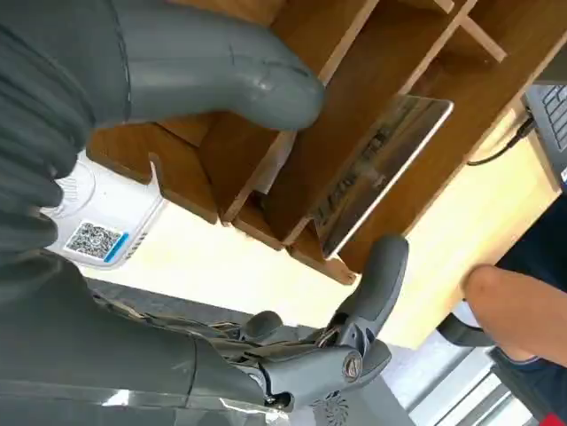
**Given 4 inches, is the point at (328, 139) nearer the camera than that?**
no

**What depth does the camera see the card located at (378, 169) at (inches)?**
Around 4.5 inches.

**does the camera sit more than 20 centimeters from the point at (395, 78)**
no

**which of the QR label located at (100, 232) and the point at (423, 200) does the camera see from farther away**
The QR label located at (100, 232) is the more distant one.

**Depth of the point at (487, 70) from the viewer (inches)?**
Roughly 5.4 inches from the viewpoint.

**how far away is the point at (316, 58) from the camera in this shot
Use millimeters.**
I'd estimate 131 millimeters.

